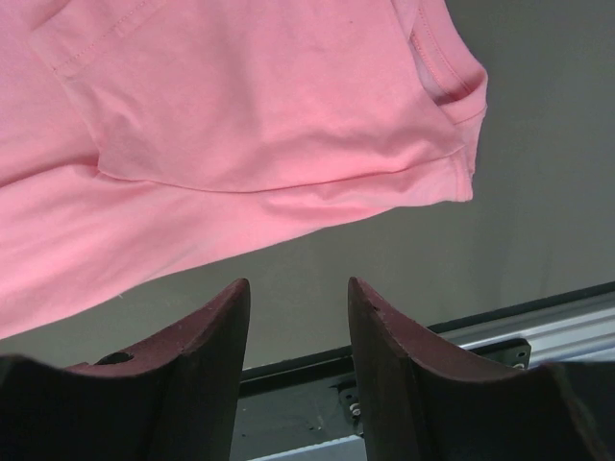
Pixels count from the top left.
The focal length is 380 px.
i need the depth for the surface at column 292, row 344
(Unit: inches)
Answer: approximately 13.6 in
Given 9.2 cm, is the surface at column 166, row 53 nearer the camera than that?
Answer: nope
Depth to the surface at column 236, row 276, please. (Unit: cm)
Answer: approximately 29.3 cm
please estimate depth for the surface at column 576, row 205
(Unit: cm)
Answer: approximately 29.2 cm
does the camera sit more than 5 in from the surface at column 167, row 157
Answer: yep
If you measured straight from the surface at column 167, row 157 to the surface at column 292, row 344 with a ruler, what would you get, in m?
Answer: approximately 0.203 m
